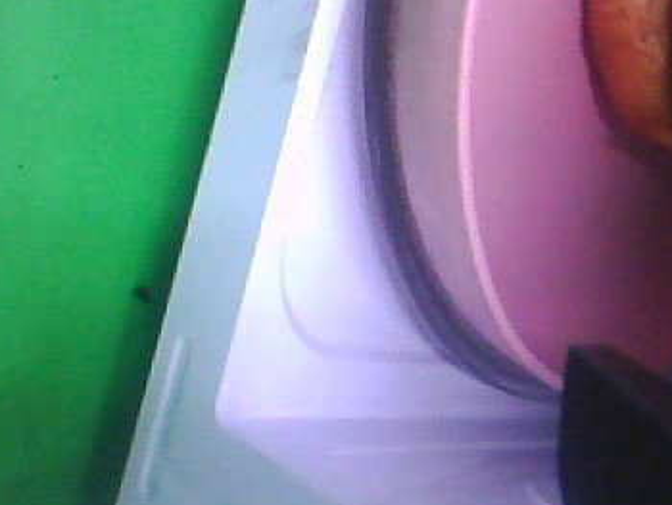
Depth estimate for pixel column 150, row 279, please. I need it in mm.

Looks like 260 mm.

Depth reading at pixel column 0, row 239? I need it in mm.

I'd say 225 mm.

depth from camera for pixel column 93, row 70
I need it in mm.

229 mm.

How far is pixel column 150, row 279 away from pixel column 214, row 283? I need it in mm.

It's about 29 mm.

